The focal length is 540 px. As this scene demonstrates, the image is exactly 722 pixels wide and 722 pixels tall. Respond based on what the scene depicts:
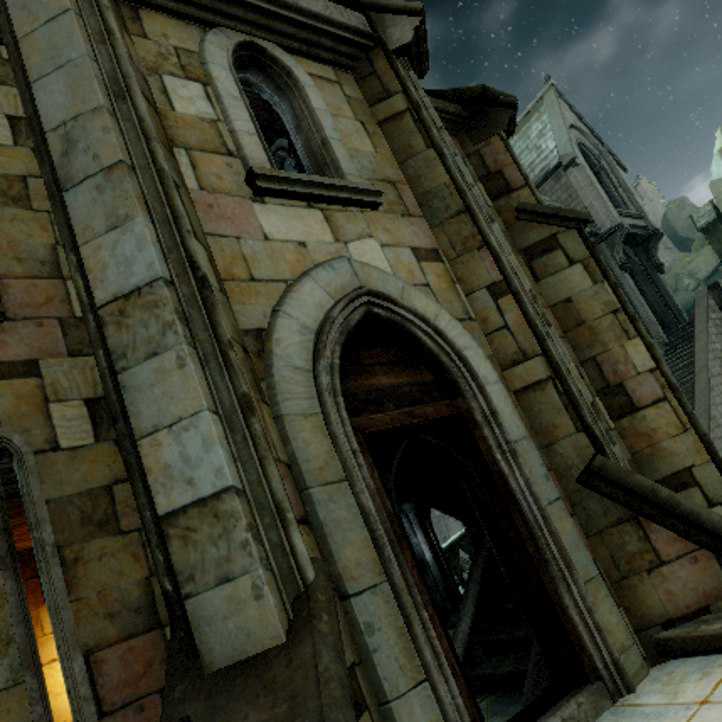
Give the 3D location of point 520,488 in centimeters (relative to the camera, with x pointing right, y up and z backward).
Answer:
(144, -117, -473)

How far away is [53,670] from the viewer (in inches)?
313

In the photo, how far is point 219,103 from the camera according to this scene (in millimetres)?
5358

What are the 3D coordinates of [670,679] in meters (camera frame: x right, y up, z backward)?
(2.52, -2.59, -4.10)

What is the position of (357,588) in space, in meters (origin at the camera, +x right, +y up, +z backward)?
(-0.02, -1.51, -3.40)

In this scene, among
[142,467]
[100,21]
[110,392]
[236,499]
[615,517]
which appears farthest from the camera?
[615,517]

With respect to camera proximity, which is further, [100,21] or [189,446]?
[100,21]

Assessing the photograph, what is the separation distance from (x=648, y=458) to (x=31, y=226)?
25.0 ft

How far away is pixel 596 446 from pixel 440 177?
344cm

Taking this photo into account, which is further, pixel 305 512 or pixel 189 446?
pixel 305 512

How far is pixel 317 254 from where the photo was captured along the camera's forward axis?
4997 millimetres

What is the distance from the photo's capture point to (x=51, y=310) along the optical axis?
5362mm

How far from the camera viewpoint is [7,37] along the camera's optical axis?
14.8 ft

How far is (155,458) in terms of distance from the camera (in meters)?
3.02

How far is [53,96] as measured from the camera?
3995mm

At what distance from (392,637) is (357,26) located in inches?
272

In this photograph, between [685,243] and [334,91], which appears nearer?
[334,91]

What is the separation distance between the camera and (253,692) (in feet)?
7.95

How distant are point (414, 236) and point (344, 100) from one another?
6.43 ft

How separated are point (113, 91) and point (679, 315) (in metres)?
29.1

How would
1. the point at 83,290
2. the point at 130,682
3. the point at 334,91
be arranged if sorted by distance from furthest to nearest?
1. the point at 334,91
2. the point at 130,682
3. the point at 83,290

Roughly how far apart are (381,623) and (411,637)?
0.24 metres

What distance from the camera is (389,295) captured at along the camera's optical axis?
5036 millimetres
